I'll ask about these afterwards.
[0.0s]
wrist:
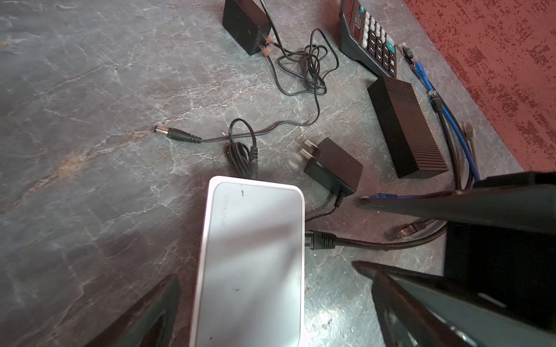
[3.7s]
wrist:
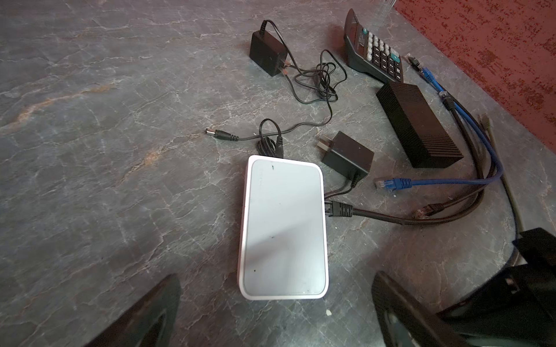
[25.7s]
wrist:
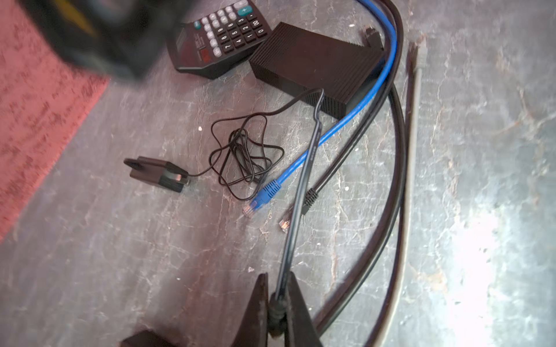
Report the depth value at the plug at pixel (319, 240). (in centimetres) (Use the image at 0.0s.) 15.3 centimetres
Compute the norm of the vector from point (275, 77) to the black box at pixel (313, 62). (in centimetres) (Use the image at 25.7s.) 4.5 centimetres
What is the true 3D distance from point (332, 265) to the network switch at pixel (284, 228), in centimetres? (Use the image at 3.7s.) 6.6 centimetres
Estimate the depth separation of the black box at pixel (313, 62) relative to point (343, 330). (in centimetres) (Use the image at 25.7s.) 6.5 centimetres
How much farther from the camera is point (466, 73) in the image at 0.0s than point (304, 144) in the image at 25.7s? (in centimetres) 30.0 centimetres
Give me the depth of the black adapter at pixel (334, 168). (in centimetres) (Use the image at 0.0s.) 18.7 centimetres
